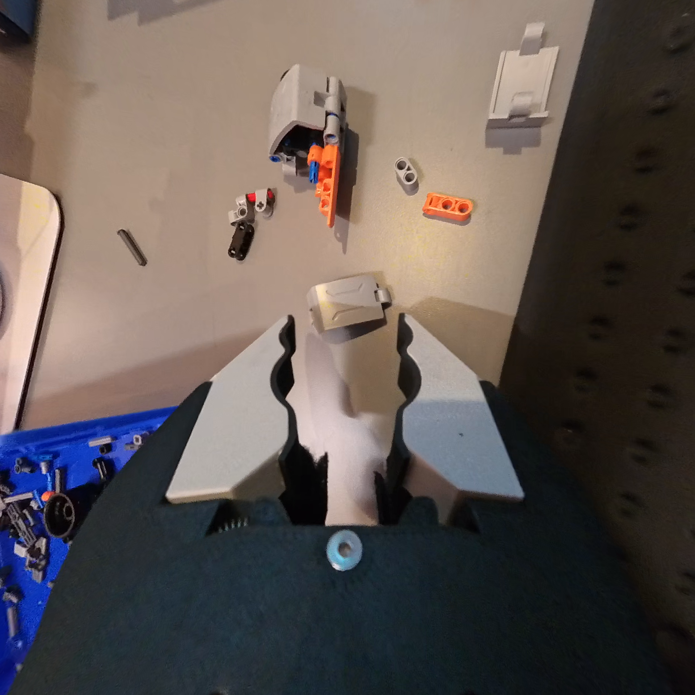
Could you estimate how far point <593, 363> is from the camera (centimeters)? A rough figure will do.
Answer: 12 cm
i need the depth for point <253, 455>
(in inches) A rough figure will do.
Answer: 3 in
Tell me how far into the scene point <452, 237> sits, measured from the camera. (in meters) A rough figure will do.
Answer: 0.15 m
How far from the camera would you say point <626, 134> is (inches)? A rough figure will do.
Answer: 4 in
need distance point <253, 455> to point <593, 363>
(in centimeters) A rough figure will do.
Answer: 13 cm
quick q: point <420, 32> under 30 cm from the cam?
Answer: Yes
